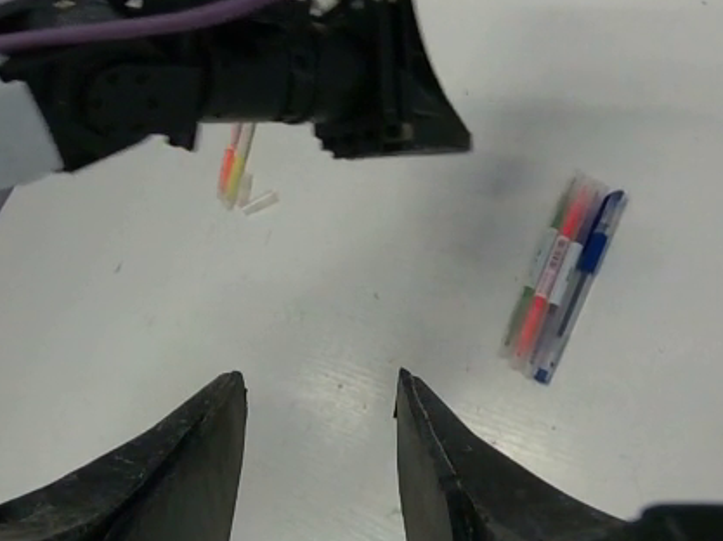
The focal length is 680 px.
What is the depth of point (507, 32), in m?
0.585
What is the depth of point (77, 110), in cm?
30.1
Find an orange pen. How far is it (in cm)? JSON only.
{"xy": [579, 205], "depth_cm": 49.6}
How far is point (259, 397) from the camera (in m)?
0.544
